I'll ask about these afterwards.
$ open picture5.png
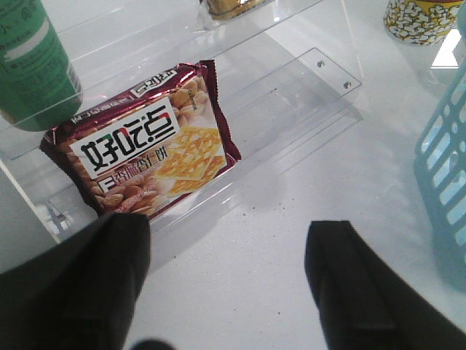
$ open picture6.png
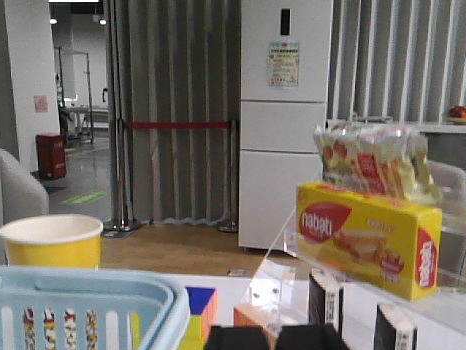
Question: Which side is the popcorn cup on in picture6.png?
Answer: left

